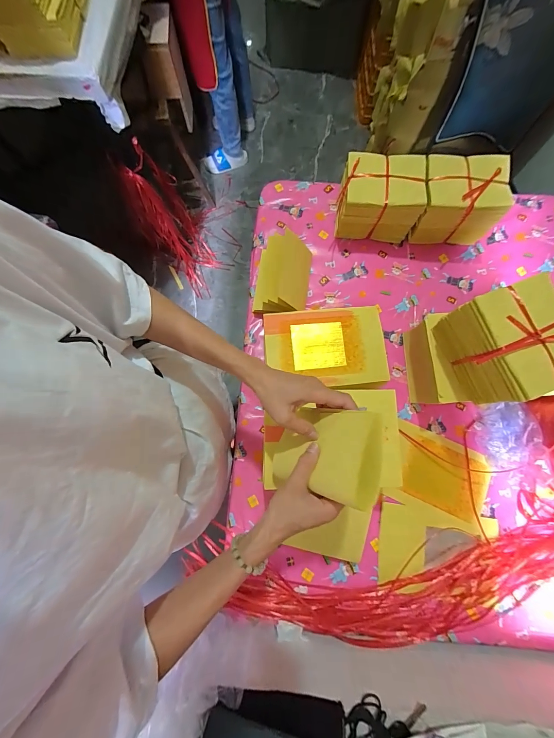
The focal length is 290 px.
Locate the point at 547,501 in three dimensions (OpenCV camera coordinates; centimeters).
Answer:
(54.7, 26.9, 58.3)

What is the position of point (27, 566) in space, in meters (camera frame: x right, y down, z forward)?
(-0.143, 0.113, 0.165)

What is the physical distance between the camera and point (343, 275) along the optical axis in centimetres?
68.1

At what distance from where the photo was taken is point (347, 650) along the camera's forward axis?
51.1 centimetres

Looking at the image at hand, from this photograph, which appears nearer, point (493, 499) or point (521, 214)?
point (493, 499)

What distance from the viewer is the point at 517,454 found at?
568mm

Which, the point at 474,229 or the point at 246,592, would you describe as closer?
the point at 246,592

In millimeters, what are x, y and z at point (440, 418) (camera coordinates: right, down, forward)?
(355, 108, 626)

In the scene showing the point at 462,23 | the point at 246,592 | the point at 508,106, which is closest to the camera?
the point at 246,592

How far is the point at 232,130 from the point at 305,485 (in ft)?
5.468

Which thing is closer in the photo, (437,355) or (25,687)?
(25,687)

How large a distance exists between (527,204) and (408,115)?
771mm

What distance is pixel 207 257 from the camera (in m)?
1.490

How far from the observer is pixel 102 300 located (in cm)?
31.2

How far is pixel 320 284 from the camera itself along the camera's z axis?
0.683 metres

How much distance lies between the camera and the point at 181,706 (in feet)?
1.222

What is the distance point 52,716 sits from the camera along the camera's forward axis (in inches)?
7.99

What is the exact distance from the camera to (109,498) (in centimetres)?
22.9

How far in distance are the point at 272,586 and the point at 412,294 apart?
2.246 feet

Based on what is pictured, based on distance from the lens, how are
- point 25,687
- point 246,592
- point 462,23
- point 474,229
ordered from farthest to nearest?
point 462,23 > point 474,229 > point 246,592 > point 25,687

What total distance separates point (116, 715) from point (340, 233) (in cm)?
80.6

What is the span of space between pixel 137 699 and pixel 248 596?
0.973ft

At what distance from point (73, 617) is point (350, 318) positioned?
1.794 feet
